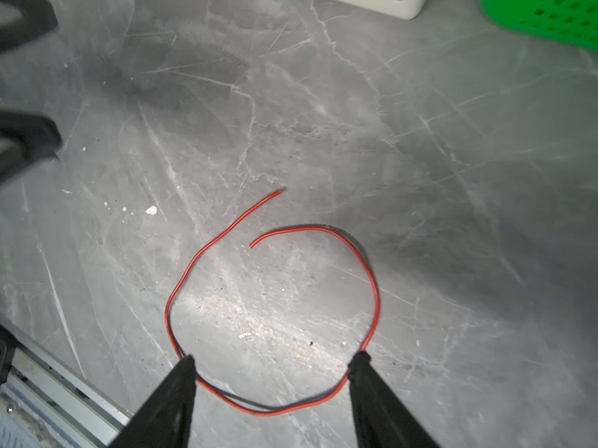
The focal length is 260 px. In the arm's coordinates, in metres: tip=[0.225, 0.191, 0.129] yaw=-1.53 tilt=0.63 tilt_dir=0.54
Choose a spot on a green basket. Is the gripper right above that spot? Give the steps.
Green basket: pixel (567, 24)
Going straight down, the gripper lands at: (315, 304)
Gap right in the image ≈ 0.149 m
Gap up in the image ≈ 0.162 m
Image right, in the arm's axes = (cos(yaw), sin(yaw)) = (cos(-1.53), sin(-1.53)) = (0.041, -0.999)
Image up, in the arm's axes = (-sin(yaw), cos(yaw)) = (0.999, 0.041)
Move = gap right · image right + gap up · image up = 0.149 · (0.041, -0.999) + 0.162 · (0.999, 0.041) = (0.168, -0.142) m
Goal = tip + move = (0.225, 0.191) + (0.168, -0.142) = (0.393, 0.049) m
Length of the move = √(0.168² + (-0.142)²) = 0.220 m
Lined up (within 0.02 m)? 0.220 ≥ 0.02, so no
